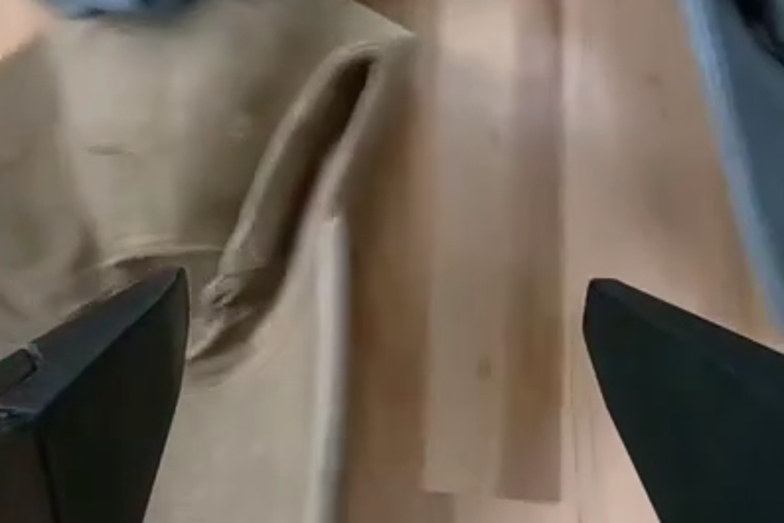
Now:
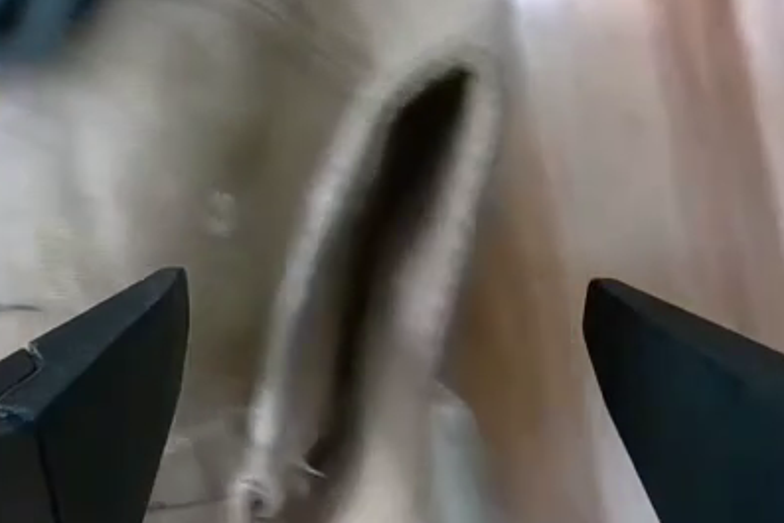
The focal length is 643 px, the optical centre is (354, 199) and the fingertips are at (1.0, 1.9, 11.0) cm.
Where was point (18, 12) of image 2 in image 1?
out of view
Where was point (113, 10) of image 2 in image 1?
[207, 2]
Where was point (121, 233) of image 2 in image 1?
[182, 124]
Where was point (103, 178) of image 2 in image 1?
[180, 92]
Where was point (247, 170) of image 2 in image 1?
[260, 104]
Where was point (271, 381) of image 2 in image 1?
[245, 221]
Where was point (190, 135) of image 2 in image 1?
[234, 78]
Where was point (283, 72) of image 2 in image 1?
[292, 51]
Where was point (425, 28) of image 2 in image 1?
[364, 39]
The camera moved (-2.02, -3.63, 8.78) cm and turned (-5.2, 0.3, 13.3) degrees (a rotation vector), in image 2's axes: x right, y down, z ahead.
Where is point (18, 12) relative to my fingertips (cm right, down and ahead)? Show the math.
In image 1: out of view, so can't triangulate
Depth ≈ 11.8 cm
Right of the camera = (x − centre x) × depth ÷ focal length = (18 − 354) × 11.8 ÷ 643 = -6.2 cm
Down from the camera = (y − centre y) × depth ÷ focal length = (12 − 199) × 11.8 ÷ 643 = -3.4 cm
Offset = (right, down, depth) − fingertips = (-6.2, -3.4, 11.8) − (1.0, 1.9, 11.0) = (-7.2, -5.3, 0.8) cm
Is that point where the fingertips would close? no
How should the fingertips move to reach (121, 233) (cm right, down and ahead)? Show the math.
In image 1: (182, 124)
Lens distortion: small
With the camera's turn undone = (182, 124) rotated by (5.2, -0.3, -13.3) degrees = (157, 107)
Disparity in y = 107 − 233 = -126 px
Pixels from centre = 107 − 199 = -92 px
Depth = (focal length × move down − pixels from centre × move ahead) ÷ disparity = (643 × (-3.63) − (-92) × 8.78) ÷ (-126) = (-2334.09 − (-807.76)) ÷ (-126) = -1526.33 ÷ (-126) = 12.1 cm
Right of the camera = (x − centre x) × depth ÷ focal length = (121 − 354) × 12.1 ÷ 643 = -4.4 cm
Down from the camera = (y − centre y) × depth ÷ focal length = (233 − 199) × 12.1 ÷ 643 = 0.6 cm
Offset = (right, down, depth) − fingertips = (-4.4, 0.6, 12.1) − (1.0, 1.9, 11.0) = (-5.4, -1.3, 1.1) cm
Is that point where the fingertips would close? no
